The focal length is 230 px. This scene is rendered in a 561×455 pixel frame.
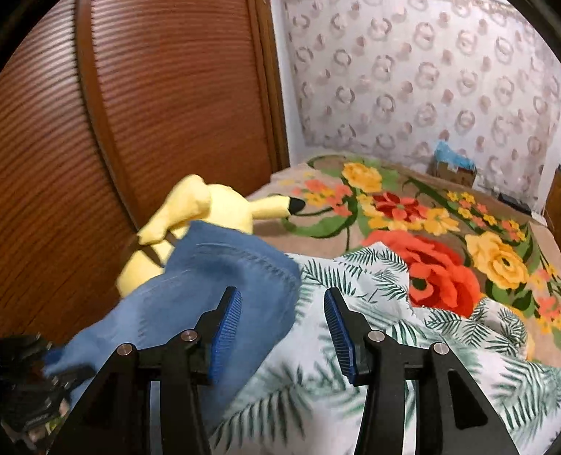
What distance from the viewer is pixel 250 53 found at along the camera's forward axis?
0.693m

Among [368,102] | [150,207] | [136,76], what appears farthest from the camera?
[368,102]

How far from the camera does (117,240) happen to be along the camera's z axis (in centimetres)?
52.0

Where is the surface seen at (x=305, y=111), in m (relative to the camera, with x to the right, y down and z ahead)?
(0.154, -0.718, 1.270)

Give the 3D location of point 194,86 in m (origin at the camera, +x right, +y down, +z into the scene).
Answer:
(-0.263, -0.434, 0.567)

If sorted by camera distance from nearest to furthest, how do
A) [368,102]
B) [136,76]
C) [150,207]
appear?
[136,76], [150,207], [368,102]

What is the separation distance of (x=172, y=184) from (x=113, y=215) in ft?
0.673

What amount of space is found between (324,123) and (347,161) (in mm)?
644

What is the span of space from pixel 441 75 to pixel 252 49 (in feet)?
3.040

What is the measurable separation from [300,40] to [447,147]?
1.018 metres

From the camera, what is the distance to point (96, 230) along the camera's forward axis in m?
0.450

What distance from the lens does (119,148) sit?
0.439 metres

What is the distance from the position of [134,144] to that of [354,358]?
2.072 ft

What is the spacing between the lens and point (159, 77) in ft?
1.493

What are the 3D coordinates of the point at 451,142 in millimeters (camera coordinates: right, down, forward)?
(934, -480, 923)

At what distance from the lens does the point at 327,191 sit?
0.603m

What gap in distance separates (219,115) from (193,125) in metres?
0.116

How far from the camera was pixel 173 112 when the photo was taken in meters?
0.541

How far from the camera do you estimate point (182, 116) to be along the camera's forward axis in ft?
1.880

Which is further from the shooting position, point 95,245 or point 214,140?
point 214,140

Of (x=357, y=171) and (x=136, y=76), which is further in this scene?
(x=357, y=171)

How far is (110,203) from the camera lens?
18.64 inches

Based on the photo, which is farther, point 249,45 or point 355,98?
point 355,98
